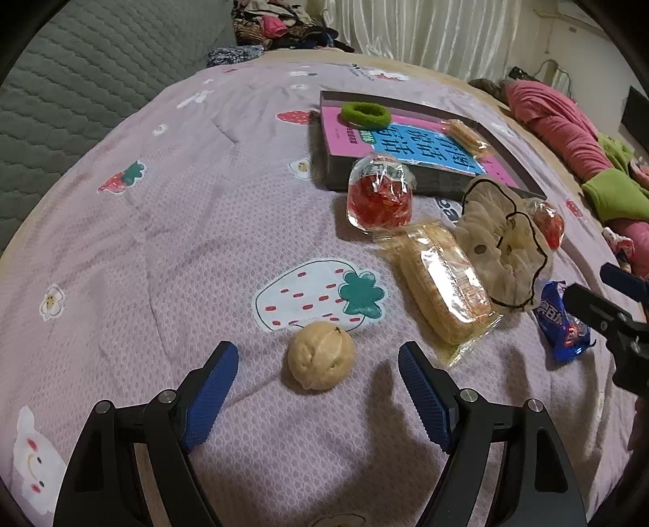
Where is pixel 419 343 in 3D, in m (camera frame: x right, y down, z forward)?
(0.058, 0.039, 0.136)

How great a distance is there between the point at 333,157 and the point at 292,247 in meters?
0.096

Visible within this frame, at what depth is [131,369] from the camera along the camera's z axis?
0.109 meters

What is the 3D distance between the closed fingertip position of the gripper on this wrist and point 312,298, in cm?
3.0

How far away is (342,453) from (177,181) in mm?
258

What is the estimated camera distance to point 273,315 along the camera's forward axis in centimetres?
14.1

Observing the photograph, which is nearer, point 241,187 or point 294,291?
point 294,291

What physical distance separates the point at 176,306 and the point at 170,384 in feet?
0.162

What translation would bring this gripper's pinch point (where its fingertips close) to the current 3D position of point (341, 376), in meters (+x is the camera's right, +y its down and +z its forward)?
(0.010, 0.012, -0.017)

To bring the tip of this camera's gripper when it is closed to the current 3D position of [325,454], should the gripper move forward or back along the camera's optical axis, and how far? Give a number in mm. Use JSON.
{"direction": "back", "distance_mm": 32}

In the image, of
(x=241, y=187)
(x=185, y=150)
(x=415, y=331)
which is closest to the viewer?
(x=415, y=331)

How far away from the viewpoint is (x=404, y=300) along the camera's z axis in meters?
0.152

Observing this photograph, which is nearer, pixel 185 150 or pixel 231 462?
pixel 231 462

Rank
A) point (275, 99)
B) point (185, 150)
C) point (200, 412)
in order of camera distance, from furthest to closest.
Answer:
1. point (275, 99)
2. point (185, 150)
3. point (200, 412)

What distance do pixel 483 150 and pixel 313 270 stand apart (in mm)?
341

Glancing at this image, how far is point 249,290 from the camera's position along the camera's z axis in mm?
149

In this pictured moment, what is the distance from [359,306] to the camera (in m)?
0.149

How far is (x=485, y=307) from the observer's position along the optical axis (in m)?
0.130

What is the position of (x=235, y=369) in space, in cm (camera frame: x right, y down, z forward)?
(-4.2, 4.5, 11.2)

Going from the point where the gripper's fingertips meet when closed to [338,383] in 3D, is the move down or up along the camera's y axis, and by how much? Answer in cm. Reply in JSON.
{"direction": "down", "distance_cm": 2.0}

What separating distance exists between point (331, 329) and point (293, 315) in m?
0.029

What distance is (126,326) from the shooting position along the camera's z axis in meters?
0.123

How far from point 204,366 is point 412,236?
137 millimetres

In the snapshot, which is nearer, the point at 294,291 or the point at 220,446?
the point at 220,446

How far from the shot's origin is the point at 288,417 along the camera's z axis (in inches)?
4.30

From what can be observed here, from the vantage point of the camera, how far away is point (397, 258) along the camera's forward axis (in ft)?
0.550

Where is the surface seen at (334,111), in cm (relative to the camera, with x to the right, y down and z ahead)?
(2.1, -26.1, 33.0)
